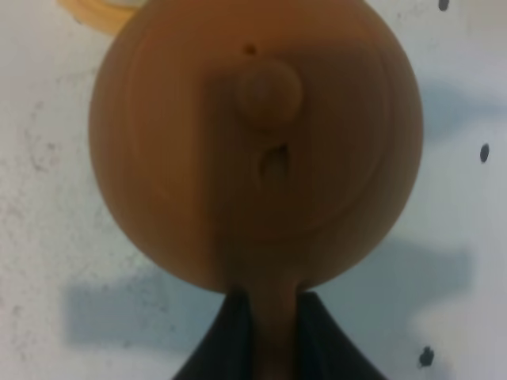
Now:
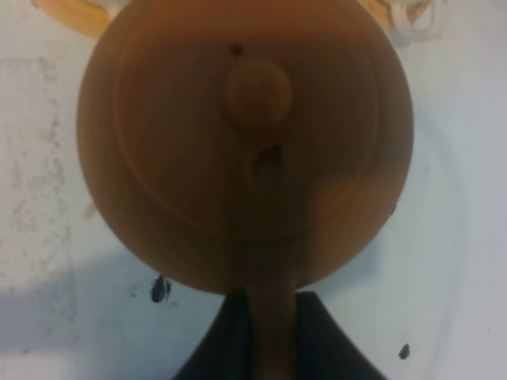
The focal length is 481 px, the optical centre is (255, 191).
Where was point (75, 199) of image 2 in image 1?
hidden
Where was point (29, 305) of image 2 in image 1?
[123, 300]
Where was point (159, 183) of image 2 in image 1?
[203, 158]
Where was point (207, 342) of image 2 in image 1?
on the gripper
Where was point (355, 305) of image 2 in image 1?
[460, 269]
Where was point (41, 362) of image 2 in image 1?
[143, 353]
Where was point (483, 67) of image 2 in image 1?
out of view
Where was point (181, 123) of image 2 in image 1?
[214, 95]
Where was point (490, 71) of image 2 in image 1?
out of view
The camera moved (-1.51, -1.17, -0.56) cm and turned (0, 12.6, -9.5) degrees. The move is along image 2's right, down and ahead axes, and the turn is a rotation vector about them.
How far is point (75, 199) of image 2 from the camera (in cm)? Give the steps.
Match in image 1: hidden, so can't triangulate
Depth ≈ 18.5 cm
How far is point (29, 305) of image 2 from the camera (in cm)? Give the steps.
Match in image 1: (123, 300)
Lens distortion: small
Corrected for the turn = (123, 300) rotated by (0, -12.6, 9.5) degrees = (-18, 276)
Parallax in x = -18 − 29 = -47 px
Pixels from centre = -18 − 255 = -273 px
Depth = (focal length × move right − pixels from centre × move ahead) ÷ parallax = (481 × (-1.51) − (-273) × (-0.56)) ÷ (-47) = (-726.31 − 152.88) ÷ (-47) = -879.19 ÷ (-47) = 18.7 cm
